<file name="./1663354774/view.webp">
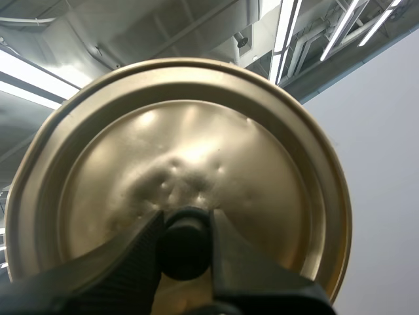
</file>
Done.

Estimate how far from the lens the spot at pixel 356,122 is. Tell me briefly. Estimated at 22 inches.
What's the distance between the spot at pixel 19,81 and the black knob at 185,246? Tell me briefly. approx 19 inches
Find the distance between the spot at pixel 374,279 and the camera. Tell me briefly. Its depth is about 20 inches.
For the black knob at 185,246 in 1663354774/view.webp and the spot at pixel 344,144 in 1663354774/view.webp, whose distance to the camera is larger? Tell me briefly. Farther: the spot at pixel 344,144 in 1663354774/view.webp
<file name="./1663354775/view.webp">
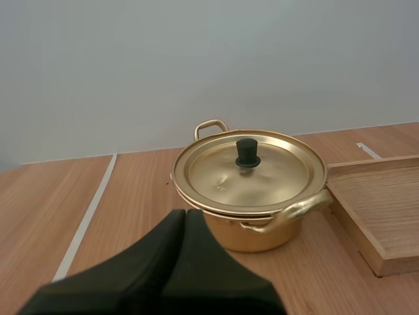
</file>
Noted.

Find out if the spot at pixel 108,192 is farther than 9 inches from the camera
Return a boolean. True
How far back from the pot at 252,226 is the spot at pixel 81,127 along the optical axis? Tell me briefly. Approximately 9 inches.
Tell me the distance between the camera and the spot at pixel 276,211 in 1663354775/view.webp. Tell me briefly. About 9 inches from the camera.
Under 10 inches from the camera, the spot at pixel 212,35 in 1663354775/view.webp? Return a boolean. False
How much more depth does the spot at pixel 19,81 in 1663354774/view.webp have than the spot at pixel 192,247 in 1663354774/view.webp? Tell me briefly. 12 inches more distance.
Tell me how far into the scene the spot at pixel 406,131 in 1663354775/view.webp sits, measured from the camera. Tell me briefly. Depth: 19 inches.
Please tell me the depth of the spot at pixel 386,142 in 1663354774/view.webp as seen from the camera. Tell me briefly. Roughly 21 inches from the viewpoint.
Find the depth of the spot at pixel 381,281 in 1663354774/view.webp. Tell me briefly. It's roughly 19 inches from the lens.
